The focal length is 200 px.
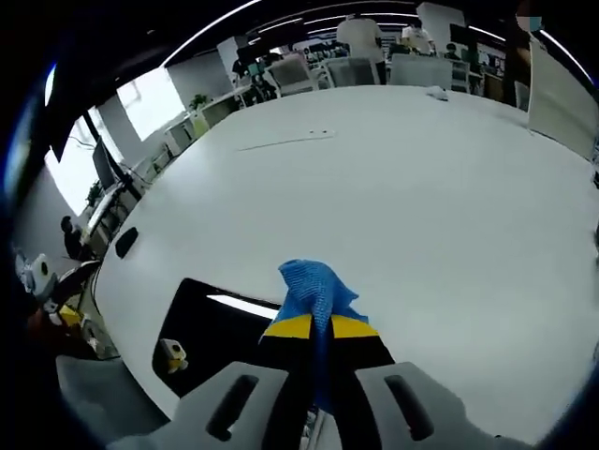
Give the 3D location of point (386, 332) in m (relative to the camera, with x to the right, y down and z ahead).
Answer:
(0.067, 0.091, 0.147)

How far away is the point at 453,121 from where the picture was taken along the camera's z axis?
36.7cm

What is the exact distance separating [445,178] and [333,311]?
271 millimetres

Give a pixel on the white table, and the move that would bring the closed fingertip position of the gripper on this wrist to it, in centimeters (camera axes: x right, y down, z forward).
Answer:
[393, 187], offset (10.8, -11.3, 13.1)

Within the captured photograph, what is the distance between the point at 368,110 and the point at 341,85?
127.2 cm

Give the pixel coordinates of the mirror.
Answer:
[215,323]

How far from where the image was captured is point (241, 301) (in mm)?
197

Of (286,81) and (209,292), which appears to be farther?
(286,81)

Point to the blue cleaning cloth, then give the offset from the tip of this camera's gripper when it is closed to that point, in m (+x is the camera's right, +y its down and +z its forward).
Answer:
(315, 288), offset (-0.008, -0.023, -0.023)

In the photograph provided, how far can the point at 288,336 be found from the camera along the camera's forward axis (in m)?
0.080

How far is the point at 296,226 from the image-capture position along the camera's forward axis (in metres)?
0.256

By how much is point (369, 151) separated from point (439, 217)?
18.8cm

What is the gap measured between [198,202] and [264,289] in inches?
11.20

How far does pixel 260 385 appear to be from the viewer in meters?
0.047

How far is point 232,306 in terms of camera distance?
0.196m

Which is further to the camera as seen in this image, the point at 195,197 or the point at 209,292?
the point at 195,197

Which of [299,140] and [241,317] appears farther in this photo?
[299,140]

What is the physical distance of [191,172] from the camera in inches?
20.50

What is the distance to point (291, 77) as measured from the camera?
1.581 m

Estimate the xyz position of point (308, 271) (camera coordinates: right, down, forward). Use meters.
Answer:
(-0.001, 0.025, 0.111)
